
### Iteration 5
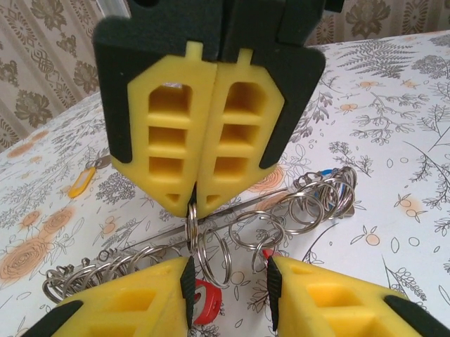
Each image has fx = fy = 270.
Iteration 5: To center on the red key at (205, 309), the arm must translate left.

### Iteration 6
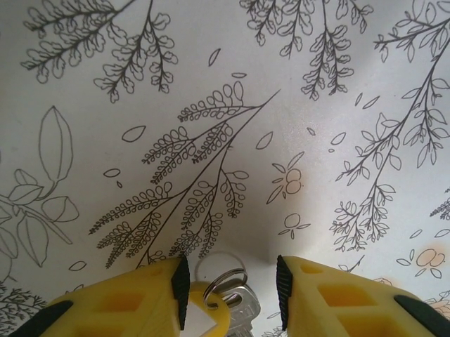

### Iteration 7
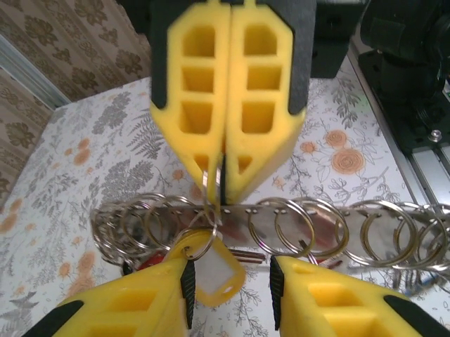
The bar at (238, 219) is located 2 centimeters from the end effector's fingertips.
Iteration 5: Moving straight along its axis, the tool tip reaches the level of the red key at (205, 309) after 4 centimeters.
